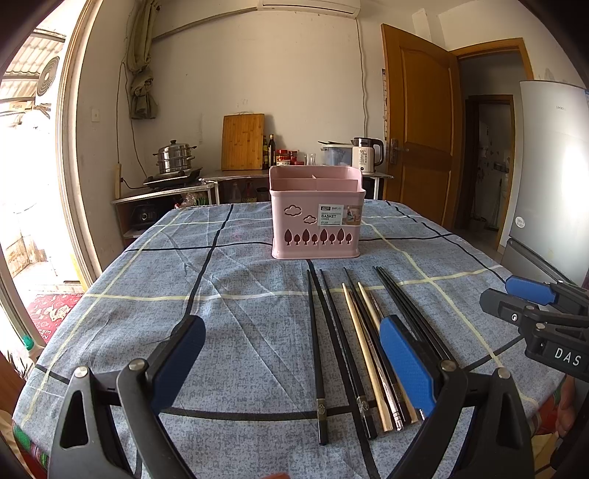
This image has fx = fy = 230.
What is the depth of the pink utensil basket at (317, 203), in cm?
34.9
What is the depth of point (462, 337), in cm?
18.4
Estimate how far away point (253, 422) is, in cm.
12.8
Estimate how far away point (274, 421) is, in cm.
13.0
